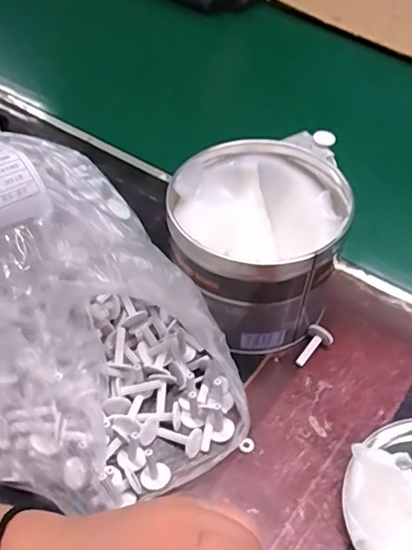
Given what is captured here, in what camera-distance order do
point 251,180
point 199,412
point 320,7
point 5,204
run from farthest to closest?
point 320,7
point 251,180
point 199,412
point 5,204

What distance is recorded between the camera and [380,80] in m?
0.749

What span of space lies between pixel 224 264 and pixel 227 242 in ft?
0.174

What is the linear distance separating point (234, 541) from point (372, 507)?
0.430 ft

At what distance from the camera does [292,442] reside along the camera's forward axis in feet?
1.120

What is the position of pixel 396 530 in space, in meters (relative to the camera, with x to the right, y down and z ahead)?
(0.116, 0.155, 0.283)

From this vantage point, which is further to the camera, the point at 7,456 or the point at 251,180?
the point at 251,180

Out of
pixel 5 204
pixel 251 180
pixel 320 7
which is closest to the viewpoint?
pixel 5 204

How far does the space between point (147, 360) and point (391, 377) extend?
187 millimetres

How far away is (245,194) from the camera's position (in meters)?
0.411

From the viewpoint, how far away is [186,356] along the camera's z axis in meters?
0.388

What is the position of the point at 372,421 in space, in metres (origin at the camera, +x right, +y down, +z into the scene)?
(0.121, 0.108, 0.354)

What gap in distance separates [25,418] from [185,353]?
0.130 metres

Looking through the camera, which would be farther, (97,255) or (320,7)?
(320,7)

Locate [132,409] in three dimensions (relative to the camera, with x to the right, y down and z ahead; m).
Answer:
(-0.054, 0.099, 0.350)

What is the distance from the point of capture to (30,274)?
0.320m

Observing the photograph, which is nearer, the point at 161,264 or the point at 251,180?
the point at 161,264

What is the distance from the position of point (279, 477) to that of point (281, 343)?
106 mm

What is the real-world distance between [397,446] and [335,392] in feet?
0.187

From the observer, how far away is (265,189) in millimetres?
410

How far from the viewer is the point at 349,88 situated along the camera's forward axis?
79.1 centimetres

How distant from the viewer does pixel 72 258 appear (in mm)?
316

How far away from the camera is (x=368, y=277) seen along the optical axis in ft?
1.481
